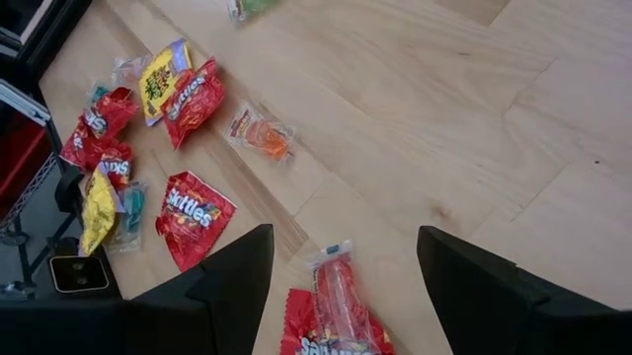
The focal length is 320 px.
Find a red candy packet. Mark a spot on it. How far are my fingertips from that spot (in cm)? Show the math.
Where the fingertips would meet: pixel (347, 234), depth ≈ 10.9 cm
Red candy packet: pixel (198, 210), depth ≈ 27.6 cm
Forward = object depth - fingertip depth = 27.6 - 10.9 = 16.7 cm
Right of the fingertips ≈ -11.2 cm
Down from the fingertips ≈ 0.8 cm
Total distance = √(forward² + right² + down²) = √(16.7² + (-11.2)² + 0.8²) = 20.1 cm
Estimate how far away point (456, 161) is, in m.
0.197
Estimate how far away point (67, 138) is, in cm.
43.8
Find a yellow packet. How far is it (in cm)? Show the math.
Pixel: (170, 63)
Edges: (143, 108), (185, 40)
Apparent span = √((185 - 143)² + (108 - 40)²) = 80 px
Real span ≈ 8.9 cm
Depth = focal length × real span / apparent span = 320 × 8.9 / 80 = 35.6 cm
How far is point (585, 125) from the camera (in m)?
0.171
